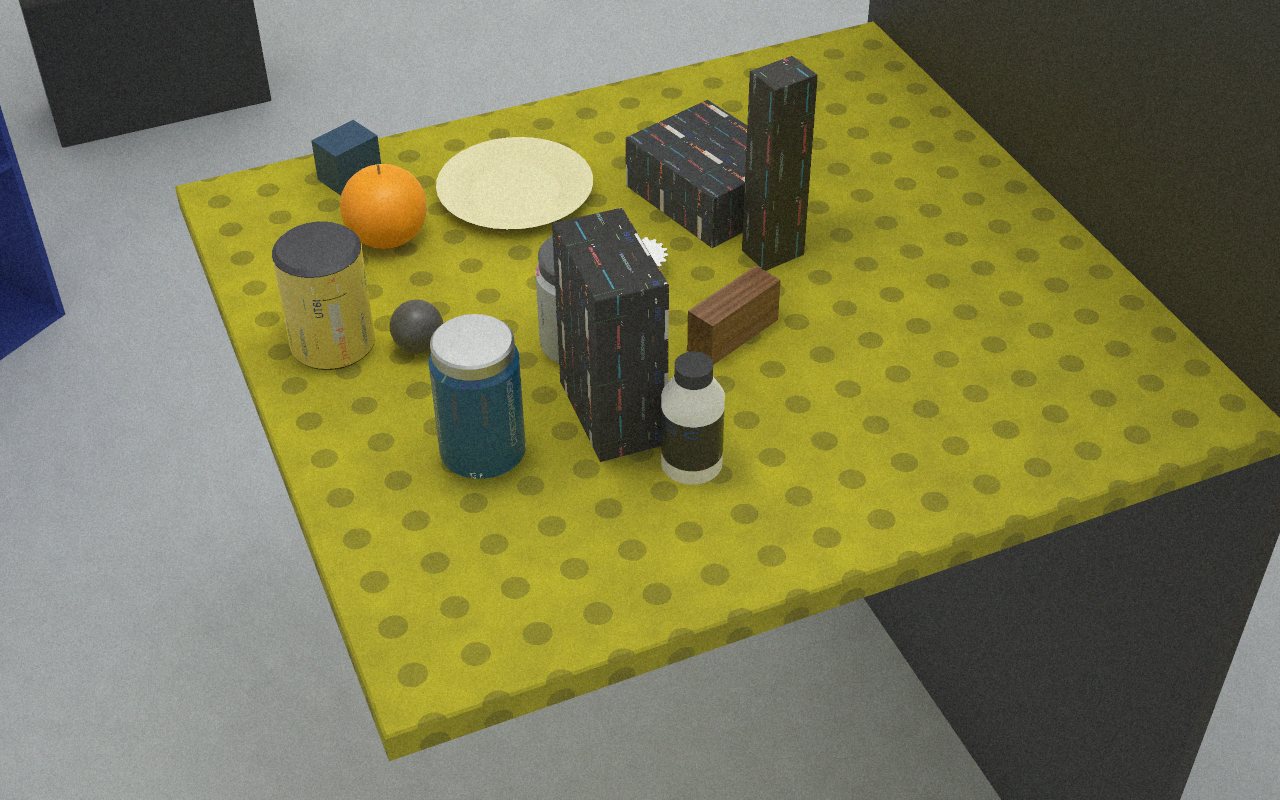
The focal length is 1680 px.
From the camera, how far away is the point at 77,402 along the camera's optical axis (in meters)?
2.670

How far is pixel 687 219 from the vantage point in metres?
1.583

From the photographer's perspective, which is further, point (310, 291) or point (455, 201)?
point (455, 201)

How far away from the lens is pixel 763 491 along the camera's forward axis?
1.342 metres

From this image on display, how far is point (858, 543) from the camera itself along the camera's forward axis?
1.301 meters

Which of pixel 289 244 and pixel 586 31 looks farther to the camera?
pixel 586 31

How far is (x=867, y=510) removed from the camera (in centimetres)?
132.6

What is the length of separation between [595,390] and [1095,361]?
0.450m

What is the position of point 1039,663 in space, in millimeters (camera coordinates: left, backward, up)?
(-457, -1922, -301)

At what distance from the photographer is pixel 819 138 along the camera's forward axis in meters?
1.703

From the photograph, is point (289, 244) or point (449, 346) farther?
point (289, 244)

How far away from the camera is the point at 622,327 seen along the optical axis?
50.29 inches

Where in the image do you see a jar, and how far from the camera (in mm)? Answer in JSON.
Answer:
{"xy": [477, 396], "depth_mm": 1285}

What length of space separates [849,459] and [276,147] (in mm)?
2078

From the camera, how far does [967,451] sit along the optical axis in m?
1.373

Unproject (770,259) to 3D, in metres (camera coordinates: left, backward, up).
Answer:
(-0.120, -1.540, 0.129)

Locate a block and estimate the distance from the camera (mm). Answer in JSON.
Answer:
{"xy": [734, 314], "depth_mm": 1437}

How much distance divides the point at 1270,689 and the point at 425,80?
197.1 centimetres

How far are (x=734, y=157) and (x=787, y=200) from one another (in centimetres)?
9.9
